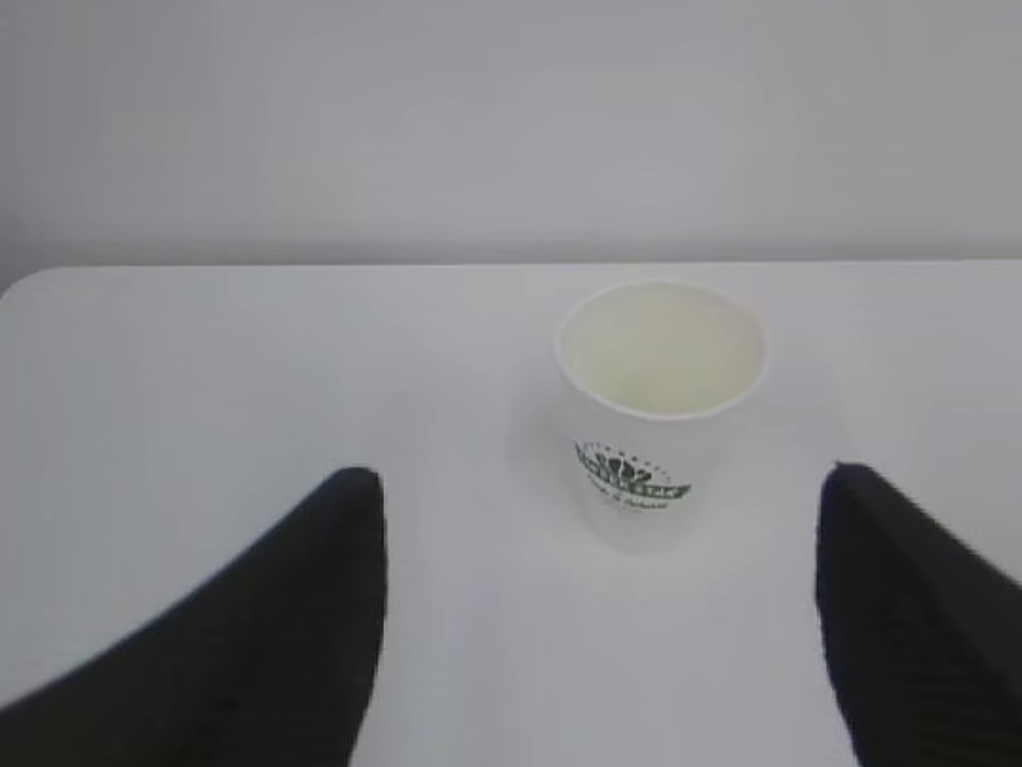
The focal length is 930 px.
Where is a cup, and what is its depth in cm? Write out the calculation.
Pixel: (658, 357)
Edges: (662, 281), (662, 545)
Size in the image = 545 - 281 = 264 px
Physical size ≈ 12.7 cm
Distance from the camera = focal length * physical size / size in the image = 930 * 12.7 / 264 = 44.7 cm
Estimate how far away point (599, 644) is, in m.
0.420
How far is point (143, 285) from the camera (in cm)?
57.6
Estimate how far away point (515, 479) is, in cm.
48.3
